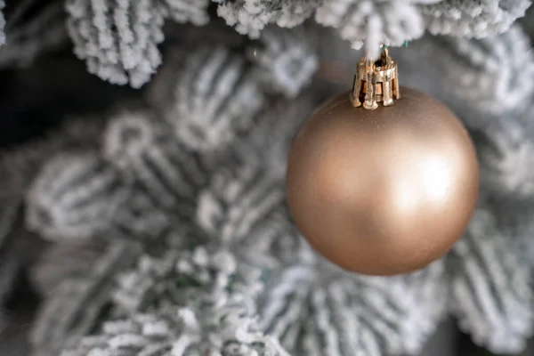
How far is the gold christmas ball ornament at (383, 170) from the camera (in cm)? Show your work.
Edges: (286, 181), (479, 181)
True span ~ 5.5 cm
Span in pixels = 479 - 286 = 193 px
Focal length ~ 1360 px
Distance from the camera = focal length * true span / span in pixels = 1360 * 5.5 / 193 = 38.8 cm
